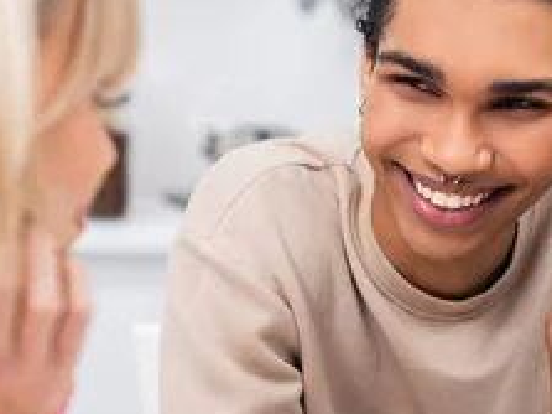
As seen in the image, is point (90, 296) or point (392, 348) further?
point (392, 348)

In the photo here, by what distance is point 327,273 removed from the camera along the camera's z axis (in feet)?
4.98

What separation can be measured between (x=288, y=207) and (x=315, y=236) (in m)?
0.04

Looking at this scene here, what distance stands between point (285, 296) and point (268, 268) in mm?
28

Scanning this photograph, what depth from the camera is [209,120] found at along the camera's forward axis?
3.40 meters

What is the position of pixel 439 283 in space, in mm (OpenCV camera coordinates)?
(148, 70, 1533)

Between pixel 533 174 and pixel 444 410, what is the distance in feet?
0.77

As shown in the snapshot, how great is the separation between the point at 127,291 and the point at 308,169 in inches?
52.3

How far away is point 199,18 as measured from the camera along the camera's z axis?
3.40m

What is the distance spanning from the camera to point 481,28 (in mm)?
1410

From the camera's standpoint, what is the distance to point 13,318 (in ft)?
3.05

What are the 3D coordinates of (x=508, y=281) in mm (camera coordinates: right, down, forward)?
(211, 68, 1538)

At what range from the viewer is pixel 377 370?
5.00 ft

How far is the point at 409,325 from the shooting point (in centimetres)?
152

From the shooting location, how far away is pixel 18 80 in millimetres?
787

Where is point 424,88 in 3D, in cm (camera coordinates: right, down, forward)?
(13, -10, 144)

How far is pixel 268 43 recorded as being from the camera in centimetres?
343

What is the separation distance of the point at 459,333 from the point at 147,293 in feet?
4.58

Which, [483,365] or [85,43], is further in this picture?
[483,365]

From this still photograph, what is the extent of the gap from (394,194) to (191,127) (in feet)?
6.38

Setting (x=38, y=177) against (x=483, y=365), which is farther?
(x=483, y=365)
